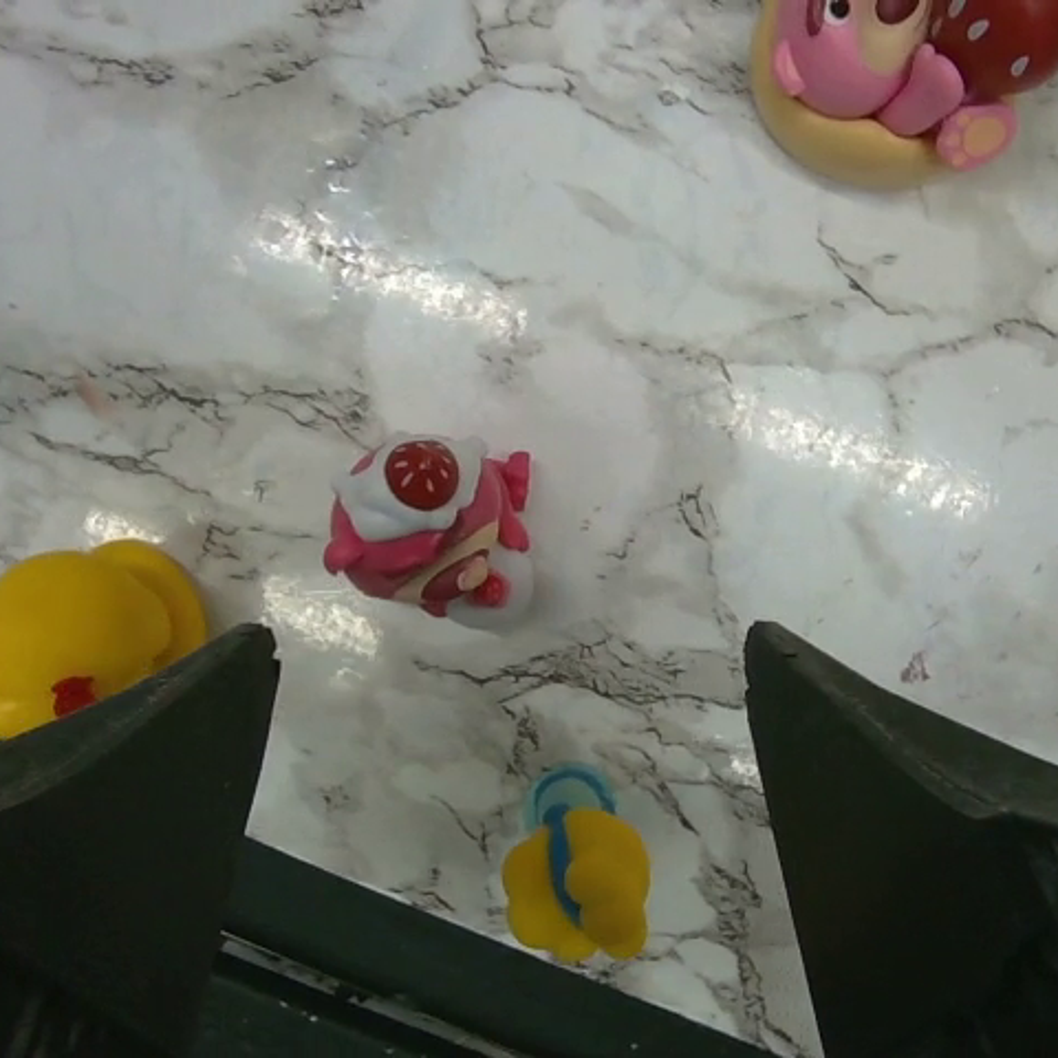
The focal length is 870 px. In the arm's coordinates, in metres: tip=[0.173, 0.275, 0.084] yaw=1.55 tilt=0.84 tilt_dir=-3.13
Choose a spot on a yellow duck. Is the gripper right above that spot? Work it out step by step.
Yellow duck: pixel (73, 627)
Where the gripper would land: (521, 612)
Gap right in the picture ≈ -0.089 m
Gap up in the picture ≈ 0.001 m
Picture right, in the arm's axes = (cos(yaw), sin(yaw)) = (cos(1.55), sin(1.55)) = (0.021, 1.000)
Picture up, in the arm's axes = (-sin(yaw), cos(yaw)) = (-1.000, 0.021)
Move = gap right * picture right + gap up * picture up = -0.089 * (0.021, 1.000) + 0.001 * (-1.000, 0.021) = (-0.003, -0.089) m
Target = tip + move = (0.173, 0.275) + (-0.003, -0.089) = (0.170, 0.186) m
Length of the move = sqrt((-0.003)^2 + (-0.089)^2) = 0.089 m
Lined up (within 0.02 m)? 0.089 >= 0.02, so no
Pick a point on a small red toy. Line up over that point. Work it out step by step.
Small red toy: pixel (426, 519)
Where the gripper would land: (521, 612)
Gap right in the picture ≈ -0.014 m
Gap up in the picture ≈ 0.023 m
Picture right, in the arm's axes = (cos(yaw), sin(yaw)) = (cos(1.55), sin(1.55)) = (0.021, 1.000)
Picture up, in the arm's axes = (-sin(yaw), cos(yaw)) = (-1.000, 0.021)
Move = gap right * picture right + gap up * picture up = -0.014 * (0.021, 1.000) + 0.023 * (-1.000, 0.021) = (-0.023, -0.014) m
Target = tip + move = (0.173, 0.275) + (-0.023, -0.014) = (0.150, 0.261) m
Length of the move = sqrt((-0.023)^2 + (-0.014)^2) = 0.027 m
Lined up before the move (within 0.02 m)? 0.027 >= 0.02, so no
